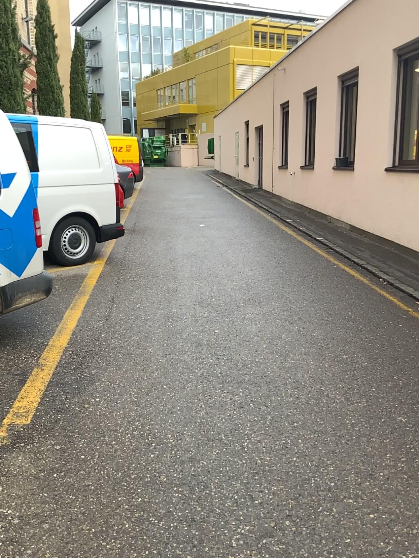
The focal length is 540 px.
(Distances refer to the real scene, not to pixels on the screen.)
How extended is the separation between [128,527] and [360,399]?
176cm

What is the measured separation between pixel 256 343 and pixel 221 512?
207 cm

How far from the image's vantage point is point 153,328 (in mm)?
4553

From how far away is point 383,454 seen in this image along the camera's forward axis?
9.16 feet

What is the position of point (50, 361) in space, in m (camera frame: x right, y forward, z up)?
(-1.14, 3.85, -0.59)

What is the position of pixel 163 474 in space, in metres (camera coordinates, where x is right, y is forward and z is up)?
(-0.22, 2.59, -0.94)

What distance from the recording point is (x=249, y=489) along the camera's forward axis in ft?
8.13

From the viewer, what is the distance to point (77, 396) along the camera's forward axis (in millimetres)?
3361

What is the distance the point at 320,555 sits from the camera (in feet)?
6.89

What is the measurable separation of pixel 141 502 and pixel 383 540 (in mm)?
1023

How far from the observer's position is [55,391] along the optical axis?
11.2 feet

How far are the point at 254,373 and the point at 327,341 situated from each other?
0.96 meters

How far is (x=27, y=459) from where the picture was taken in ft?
8.78

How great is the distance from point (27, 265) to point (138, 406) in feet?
4.88

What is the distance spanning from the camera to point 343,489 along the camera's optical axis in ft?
8.17

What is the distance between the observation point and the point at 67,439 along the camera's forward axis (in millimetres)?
2870

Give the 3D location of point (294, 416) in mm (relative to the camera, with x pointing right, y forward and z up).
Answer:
(501, 3165, -809)

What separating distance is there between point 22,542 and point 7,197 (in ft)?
8.18
